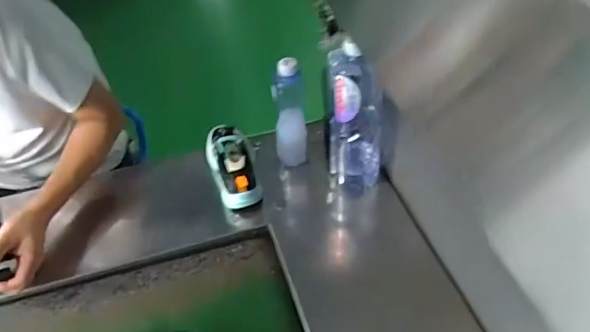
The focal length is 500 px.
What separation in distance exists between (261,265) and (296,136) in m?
0.245

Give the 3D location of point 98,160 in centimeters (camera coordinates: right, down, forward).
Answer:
(-36.3, -1.0, 92.8)

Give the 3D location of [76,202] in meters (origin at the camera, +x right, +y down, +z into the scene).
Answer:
(-0.451, 0.076, 1.034)

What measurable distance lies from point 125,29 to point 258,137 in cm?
100.9

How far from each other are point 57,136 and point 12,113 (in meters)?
0.096

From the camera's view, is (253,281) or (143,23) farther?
(143,23)

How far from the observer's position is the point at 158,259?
88.3 cm

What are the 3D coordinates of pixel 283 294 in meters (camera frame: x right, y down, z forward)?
(-0.019, 0.208, 0.811)

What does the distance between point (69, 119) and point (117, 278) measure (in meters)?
0.352

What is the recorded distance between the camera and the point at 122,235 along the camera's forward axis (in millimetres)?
1120

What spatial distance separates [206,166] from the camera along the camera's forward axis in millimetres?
999

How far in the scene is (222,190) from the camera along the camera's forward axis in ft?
3.041

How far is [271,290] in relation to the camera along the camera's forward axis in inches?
32.44

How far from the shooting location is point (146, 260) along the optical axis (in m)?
0.877

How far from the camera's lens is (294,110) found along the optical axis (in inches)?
35.63

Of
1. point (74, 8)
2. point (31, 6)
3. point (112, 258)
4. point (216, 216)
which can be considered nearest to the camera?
point (31, 6)

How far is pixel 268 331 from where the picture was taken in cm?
77.5

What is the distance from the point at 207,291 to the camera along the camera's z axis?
845 millimetres

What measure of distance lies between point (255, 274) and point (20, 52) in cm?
52.2

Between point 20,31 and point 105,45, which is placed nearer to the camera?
point 20,31

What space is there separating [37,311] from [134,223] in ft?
1.146

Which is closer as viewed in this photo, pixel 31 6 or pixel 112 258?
pixel 31 6

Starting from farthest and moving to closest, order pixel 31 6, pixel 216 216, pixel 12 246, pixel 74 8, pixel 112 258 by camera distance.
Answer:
pixel 74 8
pixel 112 258
pixel 216 216
pixel 31 6
pixel 12 246
